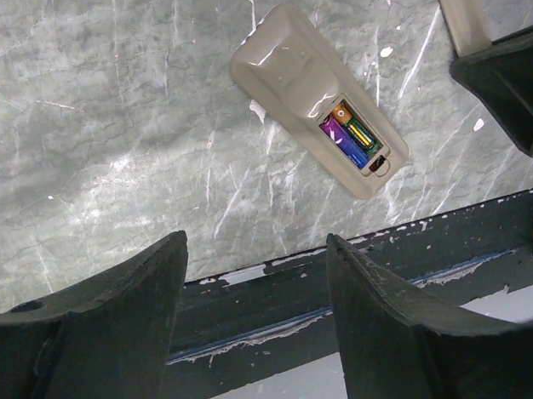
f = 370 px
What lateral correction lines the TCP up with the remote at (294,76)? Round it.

0.02 meters right.

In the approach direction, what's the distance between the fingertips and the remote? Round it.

~0.09 meters.

